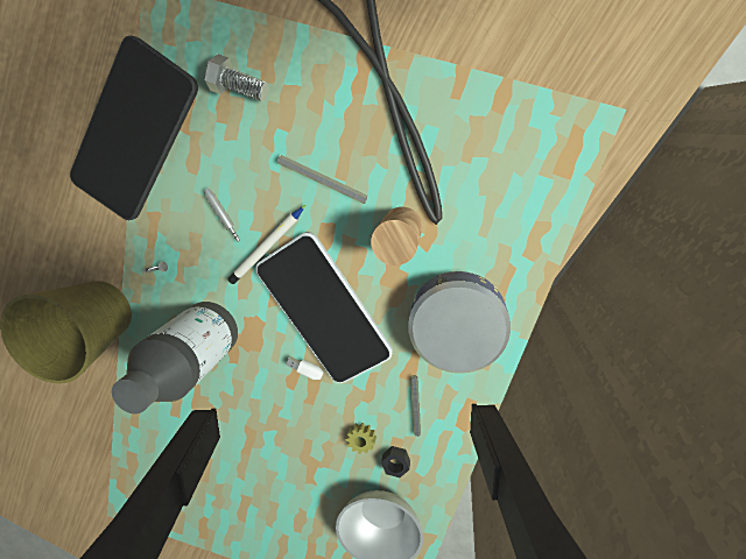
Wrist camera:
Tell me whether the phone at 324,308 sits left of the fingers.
Yes.

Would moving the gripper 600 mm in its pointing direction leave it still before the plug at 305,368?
No.

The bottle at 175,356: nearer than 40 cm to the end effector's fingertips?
Yes.

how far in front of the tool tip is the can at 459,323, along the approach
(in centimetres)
21.5 cm.

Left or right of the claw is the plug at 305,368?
Left.

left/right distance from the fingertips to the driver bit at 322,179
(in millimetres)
Left: 31 mm.

